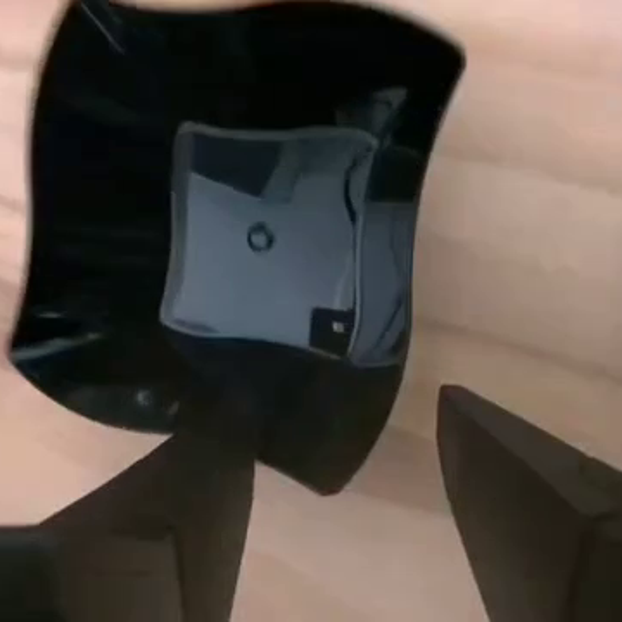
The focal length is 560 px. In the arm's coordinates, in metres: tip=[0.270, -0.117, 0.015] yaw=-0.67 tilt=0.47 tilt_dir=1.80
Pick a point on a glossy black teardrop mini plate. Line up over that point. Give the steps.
Glossy black teardrop mini plate: at (235, 123)
Where the gripper would land: (382, 386)
Offset right in the picture ≈ -0.031 m
Offset up in the picture ≈ 0.060 m
Picture right, in the arm's axes = (cos(yaw), sin(yaw)) = (cos(-0.67), sin(-0.67)) = (0.784, -0.621)
Picture up, in the arm's axes = (-sin(yaw), cos(yaw)) = (0.621, 0.784)
Move = offset right · picture right + offset up · picture up = -0.031 · (0.784, -0.621) + 0.060 · (0.621, 0.784) = (0.013, 0.066) m
Goal = tip + move = (0.270, -0.117) + (0.013, 0.066) = (0.283, -0.051) m
Length of the move = √(0.013² + 0.066²) = 0.067 m
Lined up before moving (within 0.02 m)? 0.067 ≥ 0.02, so no
